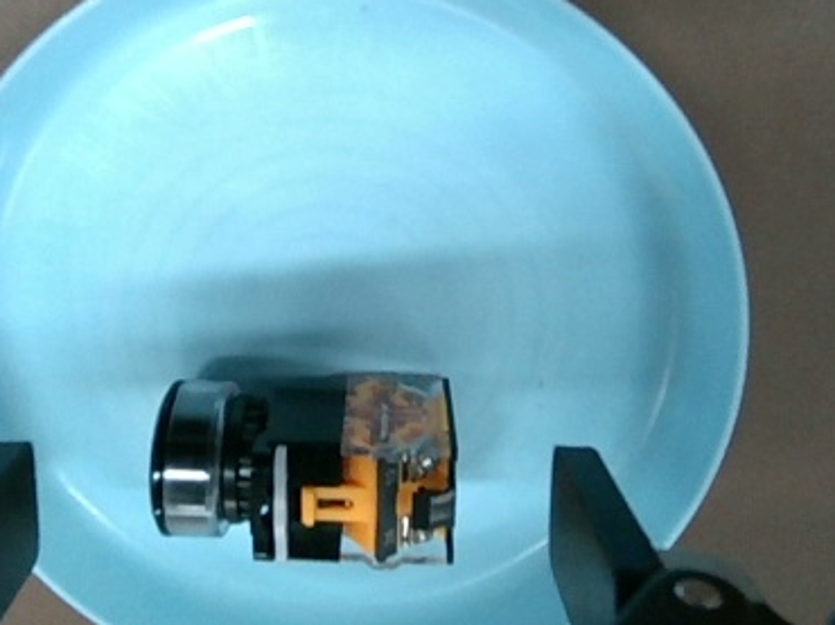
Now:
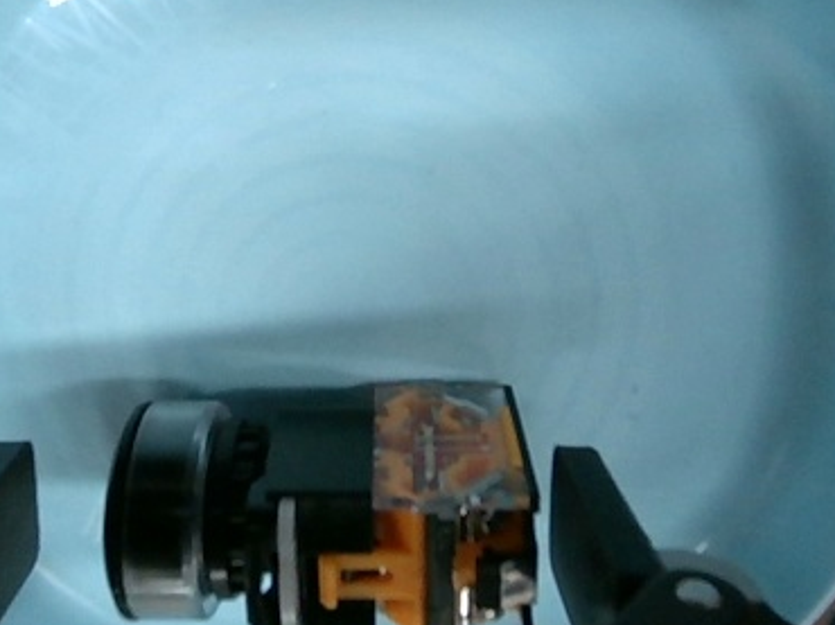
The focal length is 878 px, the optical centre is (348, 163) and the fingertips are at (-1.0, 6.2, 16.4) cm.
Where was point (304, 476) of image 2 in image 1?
[293, 432]
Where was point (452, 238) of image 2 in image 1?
[408, 265]
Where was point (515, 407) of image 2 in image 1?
[449, 392]
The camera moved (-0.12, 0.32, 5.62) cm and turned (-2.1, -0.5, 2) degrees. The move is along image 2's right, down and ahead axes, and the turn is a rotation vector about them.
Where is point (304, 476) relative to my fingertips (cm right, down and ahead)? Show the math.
Match in image 1: (293, 432)
Lens distortion: small
Corrected for the turn = (293, 432) rotated by (2.1, 0.5, -2) degrees = (310, 399)
Disparity in y = 399 - 476 = -77 px
Pixels from centre = 399 - 163 = 236 px
Depth = (focal length × move down - pixels from centre × move ahead) / disparity = (878 × 0.32 - 236 × 5.62) / (-77) = (280.96 - 1326.32) / (-77) = -1045.36 / (-77) = 13.6 cm
Right of the camera = (x - centre x) × depth / focal length = (304 - 348) × 13.6 / 878 = -0.7 cm
Down from the camera = (y - centre y) × depth / focal length = (476 - 163) × 13.6 / 878 = 4.8 cm
Offset = (right, down, depth) - fingertips = (-0.7, 4.8, 13.6) - (-1.0, 6.2, 16.4) = (0.3, -1.4, -2.8) cm
Between the fingers? maybe
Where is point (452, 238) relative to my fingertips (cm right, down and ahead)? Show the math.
Match in image 1: (408, 265)
Lens distortion: small
Corrected for the turn = (408, 265) rotated by (2.1, 0.5, -2) degrees = (418, 230)
Disparity in x = 418 - 452 = -34 px
Pixels from centre = 418 - 348 = 70 px
Depth = (focal length × move right - pixels from centre × move ahead) / disparity = (878 × (-0.12) - 70 × 5.62) / (-34) = (-105.36 - 393.4) / (-34) = -498.76 / (-34) = 14.7 cm
Right of the camera = (x - centre x) × depth / focal length = (452 - 348) × 14.7 / 878 = 1.7 cm
Down from the camera = (y - centre y) × depth / focal length = (238 - 163) × 14.7 / 878 = 1.3 cm
Offset = (right, down, depth) - fingertips = (1.7, 1.3, 14.7) - (-1.0, 6.2, 16.4) = (2.7, -4.9, -1.7) cm
Between the fingers? no
